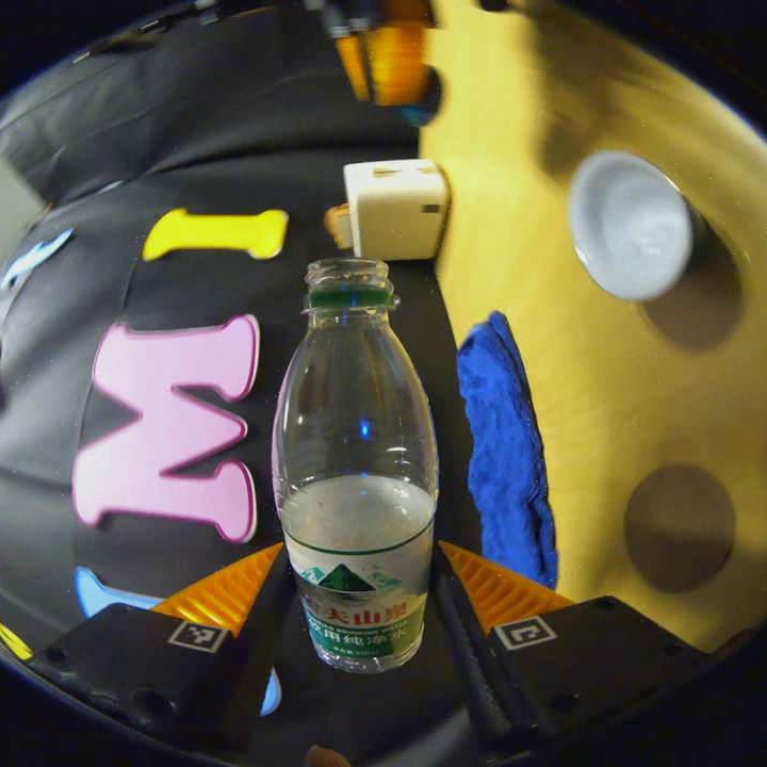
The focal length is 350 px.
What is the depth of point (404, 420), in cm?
10.6
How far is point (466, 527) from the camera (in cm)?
41.0
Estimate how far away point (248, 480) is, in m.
0.40
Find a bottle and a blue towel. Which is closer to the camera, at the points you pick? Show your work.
Bottle: pixel (353, 456), depth: about 10.1 cm
Blue towel: pixel (508, 486), depth: about 31.2 cm
Depths: 10.1 < 31.2
Closer to the camera: bottle
